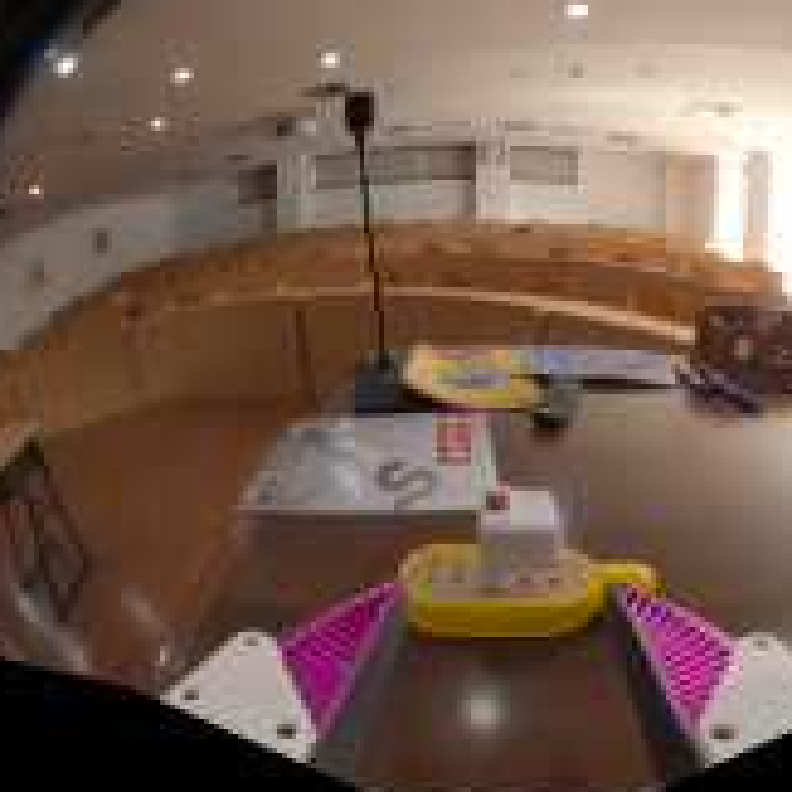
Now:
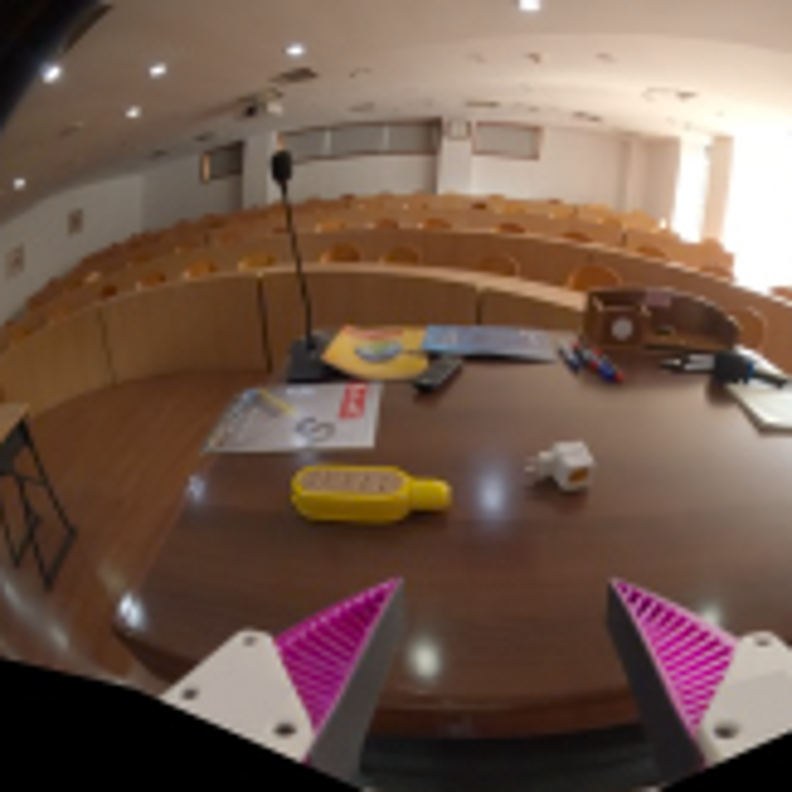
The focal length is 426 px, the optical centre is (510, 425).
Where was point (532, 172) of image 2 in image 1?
[570, 196]
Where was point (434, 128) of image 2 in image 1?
[470, 152]
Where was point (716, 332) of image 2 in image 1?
out of view
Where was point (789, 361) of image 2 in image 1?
out of view
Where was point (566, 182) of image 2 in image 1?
[605, 205]
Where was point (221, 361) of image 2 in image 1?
[257, 389]
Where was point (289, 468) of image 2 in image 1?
[377, 541]
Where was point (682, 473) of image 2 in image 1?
out of view
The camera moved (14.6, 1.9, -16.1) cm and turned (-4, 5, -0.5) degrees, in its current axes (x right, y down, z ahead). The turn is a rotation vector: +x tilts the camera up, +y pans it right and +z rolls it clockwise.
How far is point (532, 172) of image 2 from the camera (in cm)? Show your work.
Same point in image 1: (570, 196)
Lens distortion: too large to triangulate
Depth ≈ 641.4 cm
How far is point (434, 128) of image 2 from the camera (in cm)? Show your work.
Same point in image 1: (470, 152)
Lens distortion: too large to triangulate
Depth ≈ 593.3 cm
